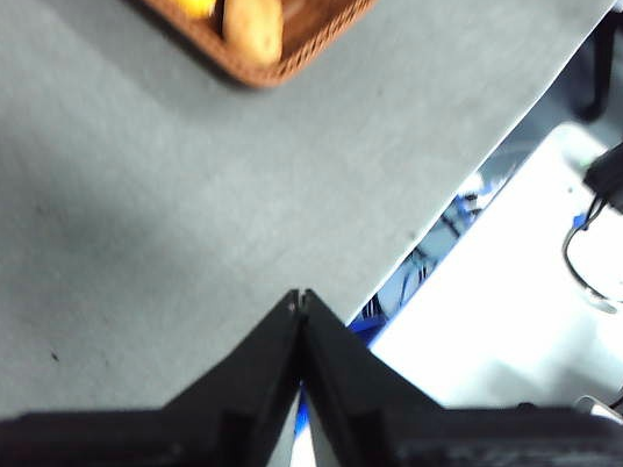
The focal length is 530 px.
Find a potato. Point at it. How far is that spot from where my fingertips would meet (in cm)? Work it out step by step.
Where the fingertips would meet: at (300, 307), depth: about 13.3 cm
Potato: at (253, 20), depth: about 49.9 cm
Ahead = object depth - fingertip depth = 49.9 - 13.3 = 36.6 cm
Right of the fingertips: about -4.4 cm
Down from the fingertips: about -19.7 cm
Total distance = sqrt(ahead^2 + right^2 + down^2) = sqrt(36.6^2 + (-4.4)^2 + (-19.7)^2) = 41.8 cm
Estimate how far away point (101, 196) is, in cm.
45.6
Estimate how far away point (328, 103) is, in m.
0.536
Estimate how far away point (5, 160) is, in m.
0.453
